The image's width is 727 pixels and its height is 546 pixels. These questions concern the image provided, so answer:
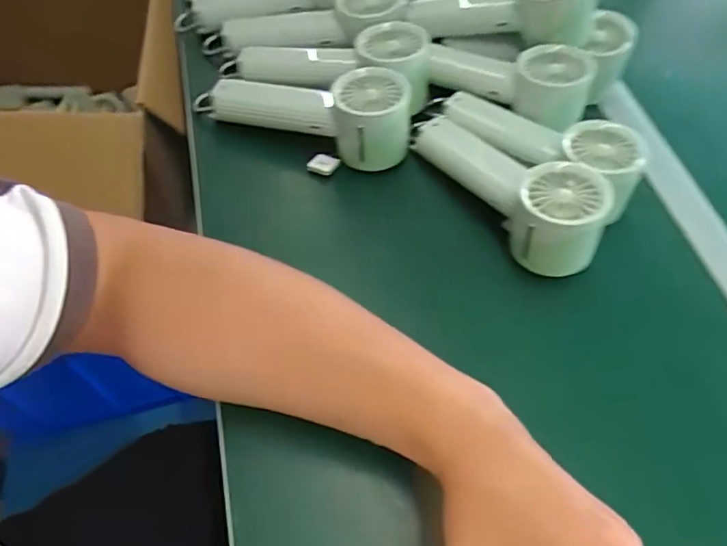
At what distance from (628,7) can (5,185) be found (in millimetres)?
1095

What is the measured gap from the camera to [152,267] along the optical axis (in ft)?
1.022

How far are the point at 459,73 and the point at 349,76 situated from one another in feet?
0.363

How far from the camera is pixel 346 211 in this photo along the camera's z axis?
49.9 centimetres

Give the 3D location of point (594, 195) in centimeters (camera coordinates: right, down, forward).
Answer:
(16.0, -5.4, 37.0)

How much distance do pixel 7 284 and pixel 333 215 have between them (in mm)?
286

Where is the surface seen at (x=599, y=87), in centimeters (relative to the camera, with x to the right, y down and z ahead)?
(22.4, -17.5, 50.6)

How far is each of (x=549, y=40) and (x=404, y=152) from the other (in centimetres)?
16.0

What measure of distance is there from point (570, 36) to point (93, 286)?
17.06 inches

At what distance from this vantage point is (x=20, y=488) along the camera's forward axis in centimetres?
46.8

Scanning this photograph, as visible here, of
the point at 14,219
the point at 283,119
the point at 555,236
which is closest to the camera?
the point at 14,219

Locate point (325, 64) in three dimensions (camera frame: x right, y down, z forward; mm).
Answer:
(-34, -185, 475)

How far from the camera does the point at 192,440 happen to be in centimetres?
50.4

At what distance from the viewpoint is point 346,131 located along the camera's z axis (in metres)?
0.433

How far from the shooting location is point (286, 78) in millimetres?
479

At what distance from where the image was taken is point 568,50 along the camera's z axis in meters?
0.458

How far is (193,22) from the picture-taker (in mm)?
535

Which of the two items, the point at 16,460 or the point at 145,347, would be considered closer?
the point at 145,347

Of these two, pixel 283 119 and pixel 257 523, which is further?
pixel 283 119

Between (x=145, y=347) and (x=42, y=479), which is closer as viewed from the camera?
(x=145, y=347)

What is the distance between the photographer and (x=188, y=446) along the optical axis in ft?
1.649

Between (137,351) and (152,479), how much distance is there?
9.33 inches

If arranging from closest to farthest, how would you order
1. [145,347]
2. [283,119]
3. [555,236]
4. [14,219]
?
[14,219]
[145,347]
[555,236]
[283,119]
